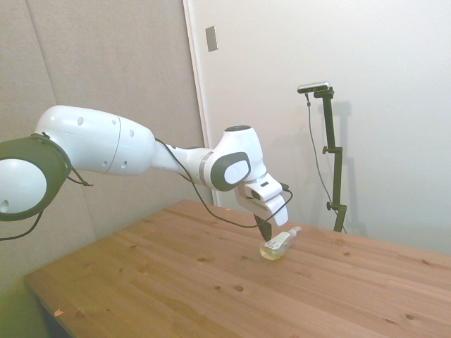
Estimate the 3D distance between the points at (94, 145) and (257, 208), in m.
0.444
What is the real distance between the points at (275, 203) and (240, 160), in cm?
13.9
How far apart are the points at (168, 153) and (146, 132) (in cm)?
15.2
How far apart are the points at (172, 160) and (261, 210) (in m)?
0.264
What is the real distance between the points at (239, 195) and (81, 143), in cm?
47.9
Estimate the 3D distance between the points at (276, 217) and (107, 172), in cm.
39.4
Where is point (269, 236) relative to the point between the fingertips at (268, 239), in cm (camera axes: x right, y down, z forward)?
0.2, -1.1, -1.3
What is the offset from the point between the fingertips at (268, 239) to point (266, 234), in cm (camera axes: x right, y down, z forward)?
-0.8, -2.0, -2.4
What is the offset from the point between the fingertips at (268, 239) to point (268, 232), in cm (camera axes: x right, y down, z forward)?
-0.4, -2.6, -2.4
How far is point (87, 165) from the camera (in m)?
0.454
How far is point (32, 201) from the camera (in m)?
0.354
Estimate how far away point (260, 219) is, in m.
0.770
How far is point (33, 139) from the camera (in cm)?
37.6
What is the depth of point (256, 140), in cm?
67.0
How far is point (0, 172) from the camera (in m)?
0.330
